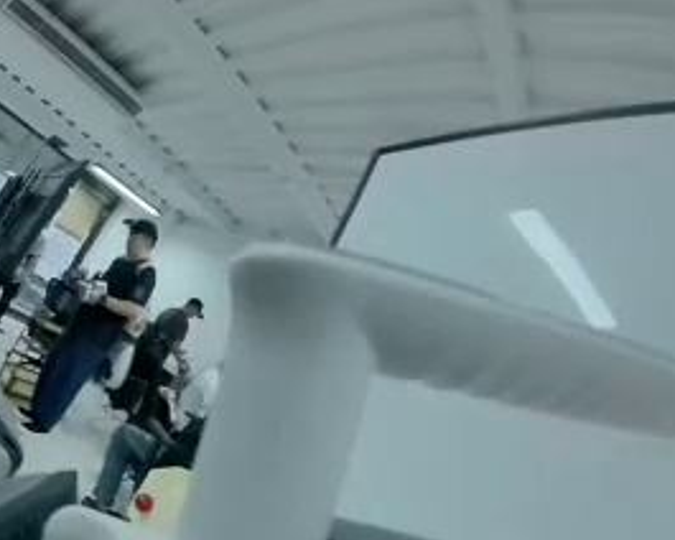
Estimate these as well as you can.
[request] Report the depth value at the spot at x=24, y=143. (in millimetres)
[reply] 3284 mm
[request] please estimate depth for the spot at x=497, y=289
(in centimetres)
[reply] 52 cm
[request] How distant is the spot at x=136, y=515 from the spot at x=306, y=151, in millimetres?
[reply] 3038 mm
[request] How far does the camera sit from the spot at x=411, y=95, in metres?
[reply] 2.28 m
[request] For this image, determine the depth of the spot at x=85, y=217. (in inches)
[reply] 138 in
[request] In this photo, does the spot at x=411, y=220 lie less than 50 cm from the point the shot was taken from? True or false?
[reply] False
